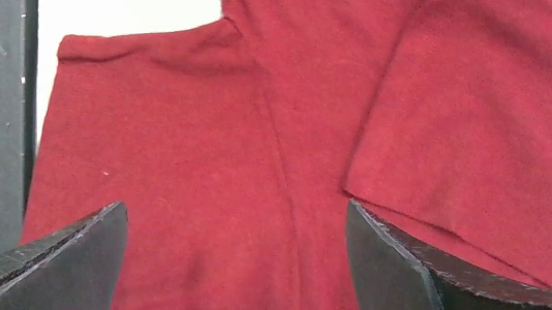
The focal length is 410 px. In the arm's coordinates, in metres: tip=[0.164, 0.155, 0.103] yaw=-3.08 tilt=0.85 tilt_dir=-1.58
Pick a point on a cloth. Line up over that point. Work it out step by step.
Cloth: at (380, 64)
Spot straight below the gripper: (228, 190)
Gap right in the image ≈ 0.093 m
Gap up in the image ≈ 0.076 m
Image right, in the arm's axes = (cos(yaw), sin(yaw)) = (cos(-3.08), sin(-3.08)) = (-0.998, -0.062)
Image up, in the arm's axes = (-sin(yaw), cos(yaw)) = (0.062, -0.998)
Move = gap right × image right + gap up × image up = 0.093 × (-0.998, -0.062) + 0.076 × (0.062, -0.998) = (-0.088, -0.082) m
Target = tip + move = (0.164, 0.155) + (-0.088, -0.082) = (0.076, 0.073) m
Distance to move = √((-0.088)² + (-0.082)²) = 0.120 m
Lined up before moving (within 0.02 m)? 0.120 ≥ 0.02, so no
